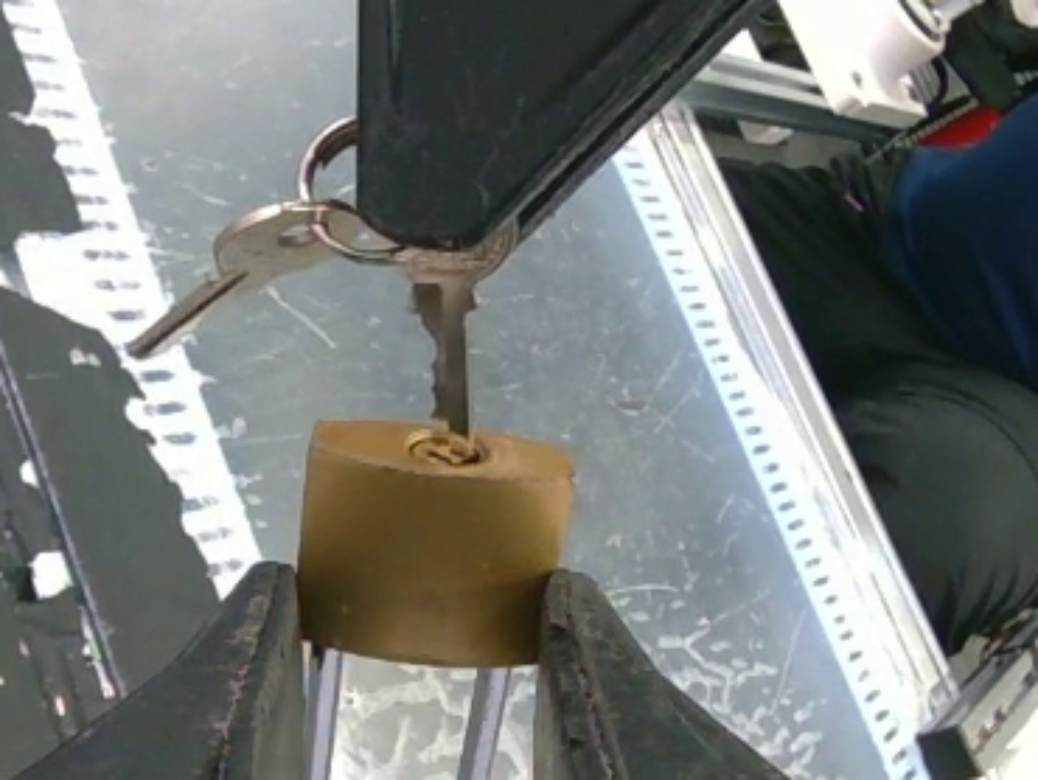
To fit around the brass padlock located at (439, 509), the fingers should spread 2.9 centimeters.
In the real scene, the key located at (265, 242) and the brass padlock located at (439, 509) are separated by 3.6 centimeters, point to point.
